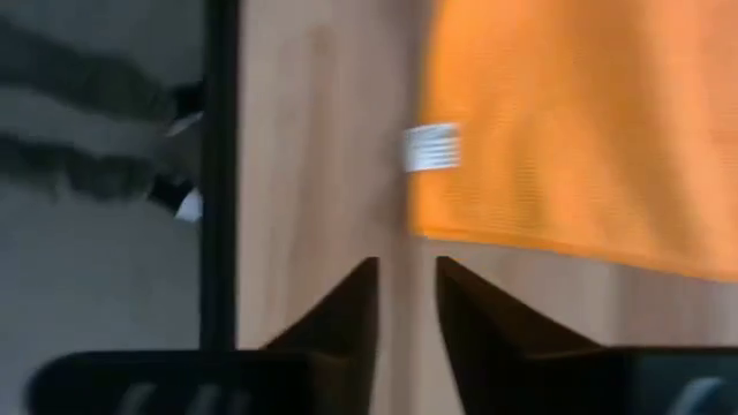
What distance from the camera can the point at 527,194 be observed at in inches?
6.82

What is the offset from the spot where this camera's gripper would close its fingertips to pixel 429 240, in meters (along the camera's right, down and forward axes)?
(0.016, -0.003, 0.071)

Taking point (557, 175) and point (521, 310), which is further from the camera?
point (557, 175)

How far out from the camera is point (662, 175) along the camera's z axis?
166 millimetres

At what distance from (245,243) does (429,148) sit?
0.11 metres

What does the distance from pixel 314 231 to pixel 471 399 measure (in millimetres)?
125

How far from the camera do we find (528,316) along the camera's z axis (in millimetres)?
69

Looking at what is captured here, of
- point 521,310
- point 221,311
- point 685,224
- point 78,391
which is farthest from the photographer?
point 221,311

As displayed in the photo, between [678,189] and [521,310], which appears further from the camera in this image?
[678,189]

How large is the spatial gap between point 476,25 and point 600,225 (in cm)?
10.9

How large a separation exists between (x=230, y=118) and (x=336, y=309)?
15.6 centimetres

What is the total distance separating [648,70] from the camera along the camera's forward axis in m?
0.17

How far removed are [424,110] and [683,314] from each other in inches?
5.86

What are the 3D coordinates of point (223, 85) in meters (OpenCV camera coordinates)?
(-0.080, -0.065, 0.195)

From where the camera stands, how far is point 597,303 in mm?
170

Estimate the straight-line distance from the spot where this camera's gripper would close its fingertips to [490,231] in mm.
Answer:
80

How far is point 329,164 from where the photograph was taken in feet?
0.61

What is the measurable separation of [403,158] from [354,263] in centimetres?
5.7

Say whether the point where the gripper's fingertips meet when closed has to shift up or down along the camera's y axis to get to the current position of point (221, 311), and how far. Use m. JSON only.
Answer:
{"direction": "down", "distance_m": 0.035}

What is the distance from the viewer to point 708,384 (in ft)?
0.12

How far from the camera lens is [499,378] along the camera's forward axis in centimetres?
6.4

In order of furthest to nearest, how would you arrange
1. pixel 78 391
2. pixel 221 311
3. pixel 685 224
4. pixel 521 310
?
1. pixel 221 311
2. pixel 685 224
3. pixel 521 310
4. pixel 78 391

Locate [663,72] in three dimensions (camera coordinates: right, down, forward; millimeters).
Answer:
(129, -61, 166)

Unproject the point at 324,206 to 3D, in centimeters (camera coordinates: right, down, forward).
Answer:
(-2.5, -0.1, 18.7)

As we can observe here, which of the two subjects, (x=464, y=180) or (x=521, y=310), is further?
(x=464, y=180)

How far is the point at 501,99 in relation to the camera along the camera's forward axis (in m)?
0.17

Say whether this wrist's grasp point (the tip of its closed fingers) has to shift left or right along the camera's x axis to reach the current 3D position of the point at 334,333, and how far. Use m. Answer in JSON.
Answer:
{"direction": "left", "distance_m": 0.017}
